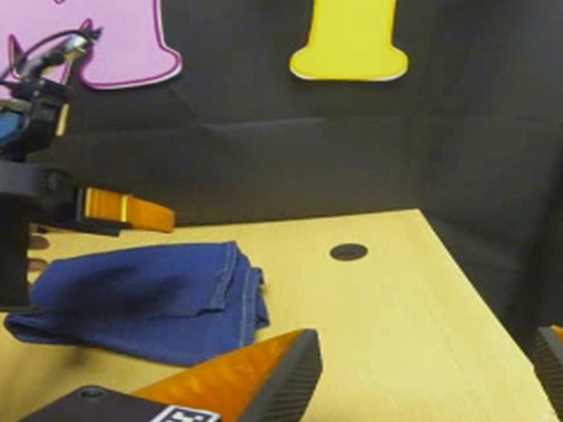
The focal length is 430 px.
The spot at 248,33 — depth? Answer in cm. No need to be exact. 54 cm
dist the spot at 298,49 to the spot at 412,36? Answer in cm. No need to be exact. 16 cm
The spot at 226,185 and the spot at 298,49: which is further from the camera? the spot at 226,185
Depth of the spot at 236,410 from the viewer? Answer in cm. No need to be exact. 10 cm
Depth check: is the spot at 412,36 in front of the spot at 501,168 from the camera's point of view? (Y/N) Y
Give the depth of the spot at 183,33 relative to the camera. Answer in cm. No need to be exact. 54 cm
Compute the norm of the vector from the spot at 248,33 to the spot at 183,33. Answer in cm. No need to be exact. 10 cm
